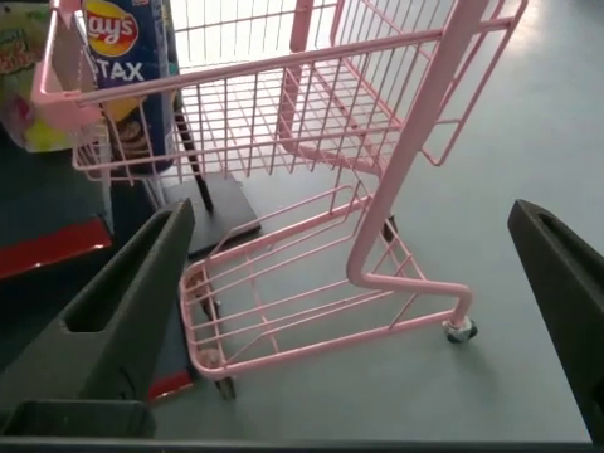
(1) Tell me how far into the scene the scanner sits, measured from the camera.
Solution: This photo doesn't show any scanner.
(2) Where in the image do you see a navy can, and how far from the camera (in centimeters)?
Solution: (132, 77), 38.6 centimeters
